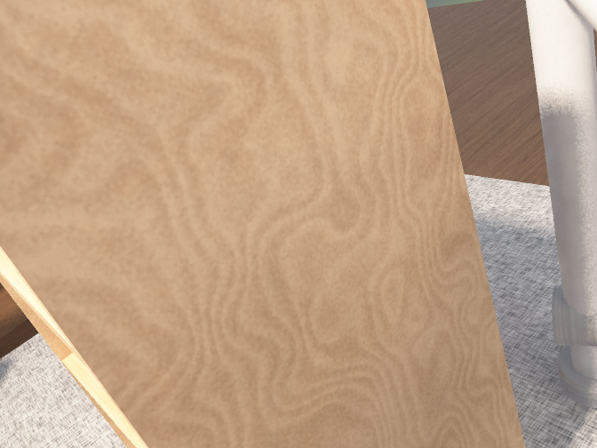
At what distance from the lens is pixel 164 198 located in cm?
26.7

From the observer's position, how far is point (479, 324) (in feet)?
1.530

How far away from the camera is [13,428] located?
3.434ft

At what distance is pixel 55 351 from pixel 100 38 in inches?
16.34

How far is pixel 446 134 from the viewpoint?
0.393 metres

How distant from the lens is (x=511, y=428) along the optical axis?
1.764ft

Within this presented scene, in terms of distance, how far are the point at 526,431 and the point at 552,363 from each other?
0.117 metres

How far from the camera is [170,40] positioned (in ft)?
0.837

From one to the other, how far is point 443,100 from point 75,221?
0.257 m

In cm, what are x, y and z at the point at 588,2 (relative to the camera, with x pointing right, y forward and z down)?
(20.5, 38.5, -15.7)

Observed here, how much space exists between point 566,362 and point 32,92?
0.691 m

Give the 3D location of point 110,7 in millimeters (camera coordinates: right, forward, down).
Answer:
(-79, 237, -91)

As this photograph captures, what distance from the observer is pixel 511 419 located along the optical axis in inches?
21.03

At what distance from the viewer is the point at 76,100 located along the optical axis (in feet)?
0.772

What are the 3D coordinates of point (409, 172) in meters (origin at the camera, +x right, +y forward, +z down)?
(0.076, 0.375, -0.035)

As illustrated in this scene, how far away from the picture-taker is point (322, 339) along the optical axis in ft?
1.150
